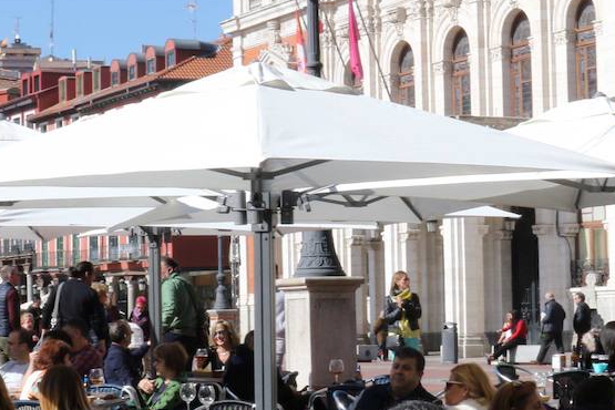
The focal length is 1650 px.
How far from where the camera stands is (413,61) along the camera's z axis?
133 ft

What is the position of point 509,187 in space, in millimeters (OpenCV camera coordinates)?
(1050, -89, 8642)

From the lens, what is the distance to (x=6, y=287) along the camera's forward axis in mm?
17582

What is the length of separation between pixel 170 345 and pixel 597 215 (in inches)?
1011

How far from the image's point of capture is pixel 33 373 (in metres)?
9.93

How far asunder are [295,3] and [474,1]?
706cm

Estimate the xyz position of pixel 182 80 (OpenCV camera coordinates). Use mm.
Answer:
(-4467, -4438, 59206)

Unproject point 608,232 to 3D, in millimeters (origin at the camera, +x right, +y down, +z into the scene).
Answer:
(5936, 538, 32674)

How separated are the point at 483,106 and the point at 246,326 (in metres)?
8.69

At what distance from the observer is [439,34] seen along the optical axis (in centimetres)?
3925

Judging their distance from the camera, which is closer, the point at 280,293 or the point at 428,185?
the point at 428,185

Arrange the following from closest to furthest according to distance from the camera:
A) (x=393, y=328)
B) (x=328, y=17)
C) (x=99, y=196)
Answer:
(x=99, y=196), (x=393, y=328), (x=328, y=17)

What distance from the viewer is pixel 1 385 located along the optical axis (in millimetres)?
7083

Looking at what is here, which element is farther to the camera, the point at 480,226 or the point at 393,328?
the point at 480,226

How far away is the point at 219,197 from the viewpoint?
947 cm

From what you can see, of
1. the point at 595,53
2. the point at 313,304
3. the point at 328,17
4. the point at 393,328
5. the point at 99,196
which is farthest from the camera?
the point at 328,17

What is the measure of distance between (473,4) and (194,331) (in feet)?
76.0

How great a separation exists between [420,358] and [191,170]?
281cm

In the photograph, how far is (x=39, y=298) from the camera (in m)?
40.5

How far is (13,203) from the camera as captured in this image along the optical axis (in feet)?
25.1

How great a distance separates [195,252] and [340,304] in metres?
45.4

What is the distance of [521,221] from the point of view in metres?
38.9

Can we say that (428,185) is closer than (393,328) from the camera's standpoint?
Yes
